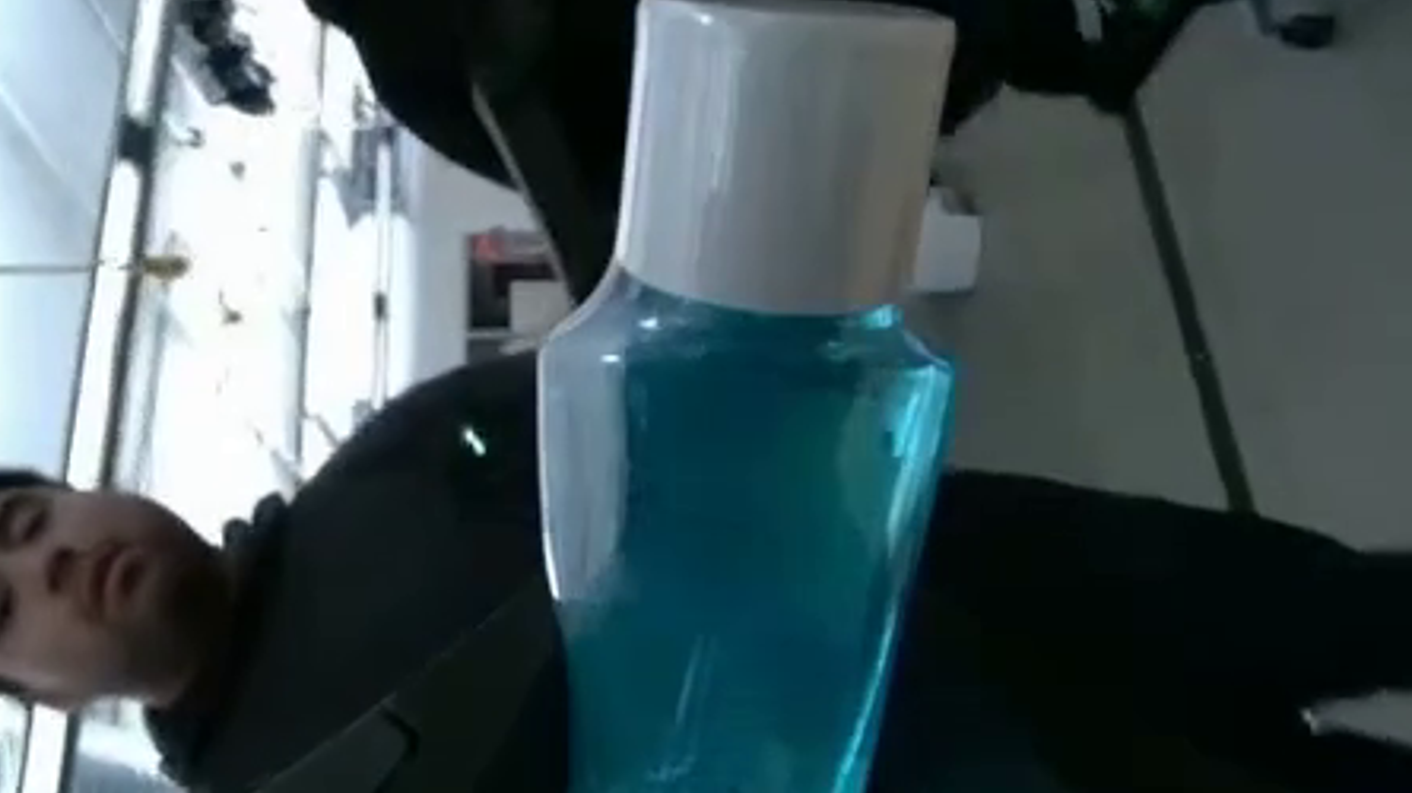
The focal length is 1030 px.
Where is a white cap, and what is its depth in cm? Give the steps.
Position in the image: (791, 84)
Edge pixels: (770, 312), (797, 2)
Size in pixels = √((797 - 770)² + (312 - 2)²) = 311 px
Actual size ≈ 2.0 cm
Distance = focal length · actual size / size in pixels = 1030 · 2.0 / 311 = 6.6 cm
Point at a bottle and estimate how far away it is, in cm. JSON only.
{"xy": [740, 379], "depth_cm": 7.4}
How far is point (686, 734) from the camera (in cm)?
8.7
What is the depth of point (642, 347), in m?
0.076
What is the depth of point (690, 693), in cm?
8.5
